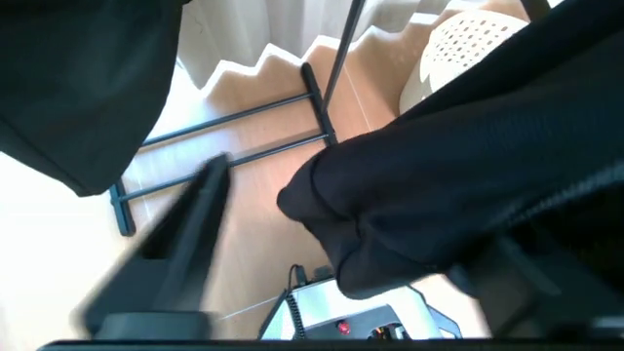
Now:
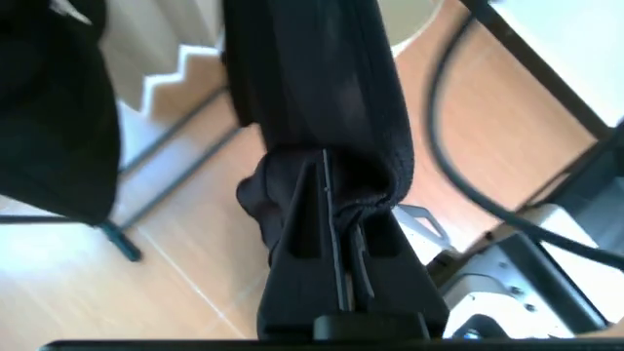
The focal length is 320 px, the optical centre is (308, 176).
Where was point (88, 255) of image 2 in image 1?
[84, 208]
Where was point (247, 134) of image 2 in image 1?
[294, 155]
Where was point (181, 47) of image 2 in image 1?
[268, 46]
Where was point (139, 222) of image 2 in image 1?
[148, 197]
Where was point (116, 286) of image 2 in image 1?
[96, 251]
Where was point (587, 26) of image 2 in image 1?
out of view
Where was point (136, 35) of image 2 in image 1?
[230, 15]
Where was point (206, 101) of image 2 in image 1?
[268, 106]
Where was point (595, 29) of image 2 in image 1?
out of view
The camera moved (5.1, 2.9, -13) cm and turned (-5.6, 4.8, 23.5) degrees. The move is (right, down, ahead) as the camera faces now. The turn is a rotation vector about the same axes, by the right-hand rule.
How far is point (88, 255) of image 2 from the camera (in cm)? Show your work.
Same point in image 1: (84, 208)
Lens distortion: small
With the camera's turn undone = (84, 208) rotated by (5.6, -4.8, -23.5) degrees = (74, 274)
Parallax in y = 274 − 255 = 19 px
Pixels from centre = 274 − 176 = 98 px
Depth = (focal length × move down − pixels from centre × move ahead) / parallax = (320 × 2.9 − 98 × (-13)) / 19 = (928 − (-1274)) / 19 = 2202 / 19 = 115.9 cm
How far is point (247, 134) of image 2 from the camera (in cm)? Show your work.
Same point in image 1: (294, 155)
Lens distortion: small
With the camera's turn undone = (294, 155) rotated by (5.6, -4.8, -23.5) degrees = (254, 137)
Parallax in x = 254 − 247 = 7 px, too small to triangulate
Depth by eye ≈ 129.2 cm
